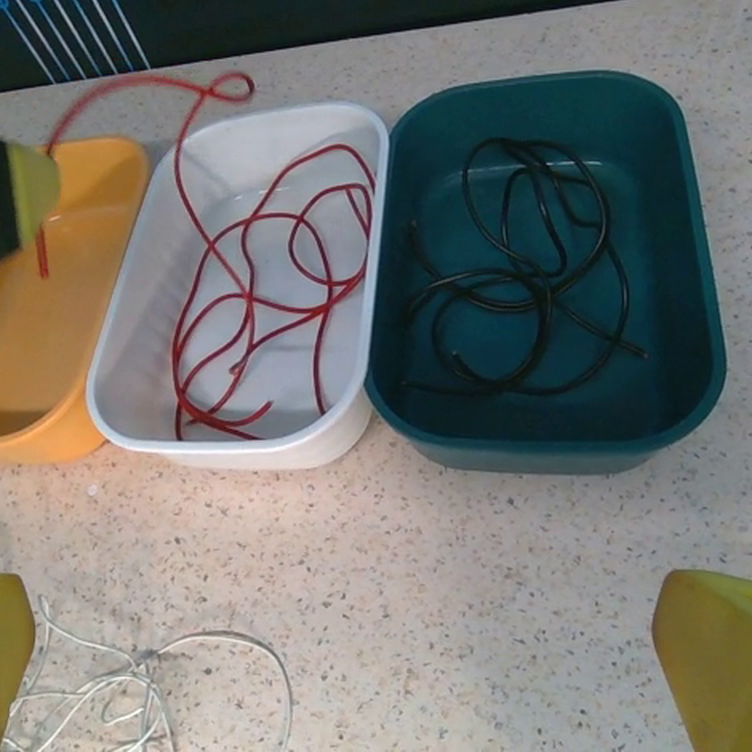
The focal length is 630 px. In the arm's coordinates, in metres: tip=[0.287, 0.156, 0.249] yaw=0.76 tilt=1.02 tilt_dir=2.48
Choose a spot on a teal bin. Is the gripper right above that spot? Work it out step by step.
Teal bin: pixel (620, 120)
Spot straight below the gripper: (462, 704)
Gap right in the image ≈ 0.133 m
Gap up in the image ≈ 0.310 m
Image right, in the arm's axes = (cos(yaw), sin(yaw)) = (cos(0.76), sin(0.76)) = (0.725, 0.689)
Image up, in the arm's axes = (-sin(yaw), cos(yaw)) = (-0.689, 0.725)
Move = gap right × image right + gap up × image up = 0.133 × (0.725, 0.689) + 0.310 × (-0.689, 0.725) = (-0.117, 0.316) m
New position = tip + move = (0.287, 0.156) + (-0.117, 0.316) = (0.170, 0.472) m
Distance to move = √((-0.117)² + 0.316²) = 0.337 m
Lined up (within 0.02 m)? 0.337 ≥ 0.02, so no
